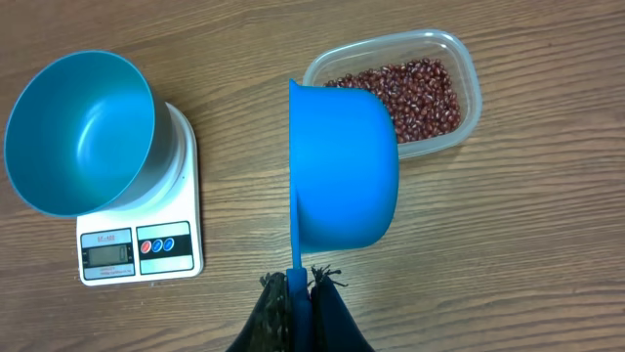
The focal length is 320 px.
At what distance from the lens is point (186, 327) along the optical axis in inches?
14.07

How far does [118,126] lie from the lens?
0.373m

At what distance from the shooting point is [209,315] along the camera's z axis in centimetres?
35.6

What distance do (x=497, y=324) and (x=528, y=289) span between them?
0.151 feet

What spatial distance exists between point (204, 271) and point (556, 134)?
414mm

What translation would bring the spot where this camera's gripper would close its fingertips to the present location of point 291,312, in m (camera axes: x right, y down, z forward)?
(-0.004, -0.004, -0.025)

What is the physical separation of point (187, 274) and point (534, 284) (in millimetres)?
363

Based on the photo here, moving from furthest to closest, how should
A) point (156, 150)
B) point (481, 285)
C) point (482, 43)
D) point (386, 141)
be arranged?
point (482, 43), point (481, 285), point (156, 150), point (386, 141)

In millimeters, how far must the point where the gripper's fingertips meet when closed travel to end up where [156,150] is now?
254

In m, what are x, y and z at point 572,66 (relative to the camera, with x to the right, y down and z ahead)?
(0.287, -0.117, 0.342)

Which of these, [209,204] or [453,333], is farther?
[209,204]

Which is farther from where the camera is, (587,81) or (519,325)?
(587,81)

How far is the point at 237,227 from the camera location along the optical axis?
14.51 inches

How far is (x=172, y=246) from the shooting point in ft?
1.172

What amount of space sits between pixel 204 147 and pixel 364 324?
0.275 meters

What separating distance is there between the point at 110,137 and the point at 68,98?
0.186 ft

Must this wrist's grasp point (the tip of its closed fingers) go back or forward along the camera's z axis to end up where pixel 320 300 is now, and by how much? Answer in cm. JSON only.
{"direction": "back", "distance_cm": 2.2}

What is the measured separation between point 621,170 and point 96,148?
0.572 meters

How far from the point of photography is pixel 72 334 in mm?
377

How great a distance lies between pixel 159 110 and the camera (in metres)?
0.305

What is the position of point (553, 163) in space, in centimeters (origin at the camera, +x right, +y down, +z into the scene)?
(25.4, -1.1, 32.8)

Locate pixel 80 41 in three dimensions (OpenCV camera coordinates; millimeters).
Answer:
(-332, -192, 455)

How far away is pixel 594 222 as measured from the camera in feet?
1.025

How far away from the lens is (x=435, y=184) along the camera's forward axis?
0.343 meters

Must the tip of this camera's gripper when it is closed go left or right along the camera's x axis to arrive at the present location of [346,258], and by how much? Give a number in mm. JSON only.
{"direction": "right", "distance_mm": 40}

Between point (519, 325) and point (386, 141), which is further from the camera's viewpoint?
point (519, 325)

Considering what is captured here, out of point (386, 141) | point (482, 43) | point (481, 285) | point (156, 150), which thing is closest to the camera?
point (386, 141)
